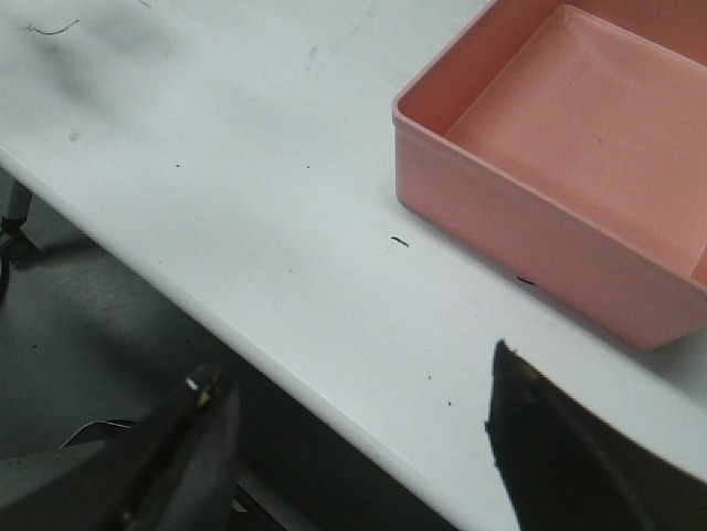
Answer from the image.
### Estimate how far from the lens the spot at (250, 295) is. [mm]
approx. 394 mm

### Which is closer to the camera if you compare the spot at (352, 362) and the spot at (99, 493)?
the spot at (99, 493)

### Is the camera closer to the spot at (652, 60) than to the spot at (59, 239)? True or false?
true

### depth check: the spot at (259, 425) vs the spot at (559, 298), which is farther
the spot at (259, 425)

